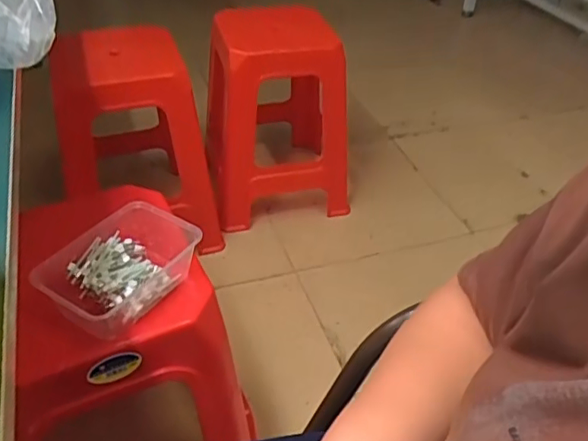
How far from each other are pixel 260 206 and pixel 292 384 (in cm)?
52.1

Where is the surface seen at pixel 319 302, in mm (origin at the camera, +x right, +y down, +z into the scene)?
(60, 192, 1340)

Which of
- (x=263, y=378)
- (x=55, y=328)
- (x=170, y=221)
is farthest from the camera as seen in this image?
(x=263, y=378)

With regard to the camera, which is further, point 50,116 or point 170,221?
point 50,116

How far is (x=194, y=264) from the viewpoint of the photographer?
70.2 centimetres

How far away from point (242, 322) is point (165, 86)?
517mm

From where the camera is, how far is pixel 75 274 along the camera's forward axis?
647 millimetres

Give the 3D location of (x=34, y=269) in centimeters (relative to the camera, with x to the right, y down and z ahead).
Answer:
(-27.7, 5.2, 61.0)

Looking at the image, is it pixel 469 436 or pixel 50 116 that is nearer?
pixel 469 436

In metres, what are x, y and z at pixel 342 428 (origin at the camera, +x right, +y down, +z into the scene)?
(0.028, 0.119, 0.327)

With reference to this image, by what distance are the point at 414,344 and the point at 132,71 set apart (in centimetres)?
106.1

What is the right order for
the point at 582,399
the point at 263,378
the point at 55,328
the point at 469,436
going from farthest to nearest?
the point at 263,378 → the point at 55,328 → the point at 469,436 → the point at 582,399

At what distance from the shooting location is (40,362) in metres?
0.59

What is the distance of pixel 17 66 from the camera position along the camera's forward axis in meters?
0.55

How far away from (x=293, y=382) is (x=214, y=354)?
1.457 feet

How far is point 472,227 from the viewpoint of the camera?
145.9 centimetres

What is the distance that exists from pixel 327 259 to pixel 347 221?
0.482ft

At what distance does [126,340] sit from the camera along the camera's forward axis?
2.075ft

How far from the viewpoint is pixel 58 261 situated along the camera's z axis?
24.98 inches

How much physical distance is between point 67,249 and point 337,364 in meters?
0.67

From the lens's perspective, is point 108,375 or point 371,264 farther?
point 371,264

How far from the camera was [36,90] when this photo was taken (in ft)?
3.62

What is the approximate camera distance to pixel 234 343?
45.54 inches
